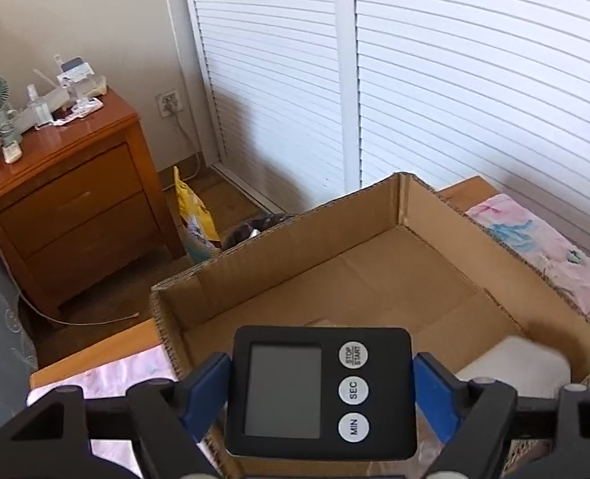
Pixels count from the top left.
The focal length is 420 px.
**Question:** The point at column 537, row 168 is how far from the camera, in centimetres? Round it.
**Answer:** 50 cm.

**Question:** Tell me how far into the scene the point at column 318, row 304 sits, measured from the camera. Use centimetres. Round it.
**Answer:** 36 cm.

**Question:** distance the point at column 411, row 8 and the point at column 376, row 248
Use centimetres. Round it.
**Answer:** 39 cm.

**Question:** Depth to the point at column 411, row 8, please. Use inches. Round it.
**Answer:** 21 in.

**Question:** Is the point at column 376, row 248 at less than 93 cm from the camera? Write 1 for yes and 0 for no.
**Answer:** 1

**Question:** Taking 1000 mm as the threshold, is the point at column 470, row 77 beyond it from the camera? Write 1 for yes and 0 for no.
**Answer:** 0

